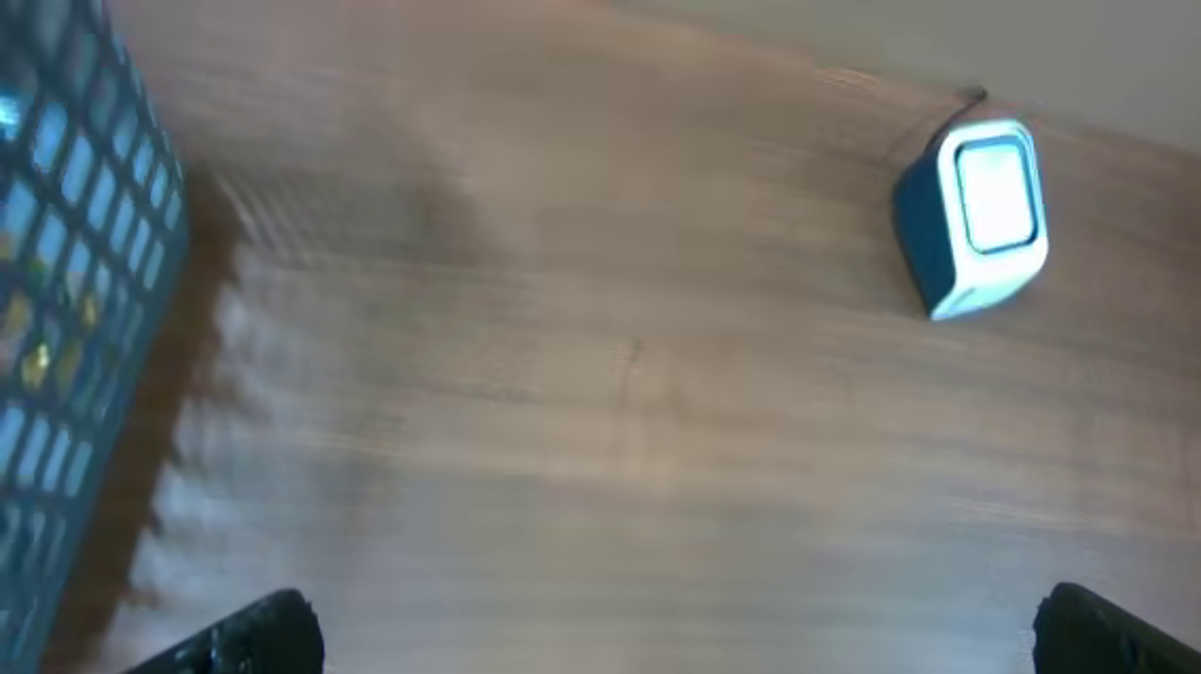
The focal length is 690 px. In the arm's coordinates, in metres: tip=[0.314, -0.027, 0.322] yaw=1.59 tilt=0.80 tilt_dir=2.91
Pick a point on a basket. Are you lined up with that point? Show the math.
Basket: pixel (64, 318)
Where the gripper would land if it went straight down: (532, 606)
Error right in the image ≈ -0.209 m
Error up in the image ≈ 0.112 m
Image right, in the arm's axes = (cos(yaw), sin(yaw)) = (cos(1.59), sin(1.59)) = (-0.019, 1.000)
Image up, in the arm's axes = (-sin(yaw), cos(yaw)) = (-1.000, -0.019)
Move = error right · image right + error up · image up = -0.209 · (-0.019, 1.000) + 0.112 · (-1.000, -0.019) = (-0.108, -0.211) m
New position = tip + move = (0.314, -0.027) + (-0.108, -0.211) = (0.206, -0.238) m
Distance to move = √((-0.108)² + (-0.211)²) = 0.237 m
Lined up (within 0.02 m)? 0.237 ≥ 0.02, so no
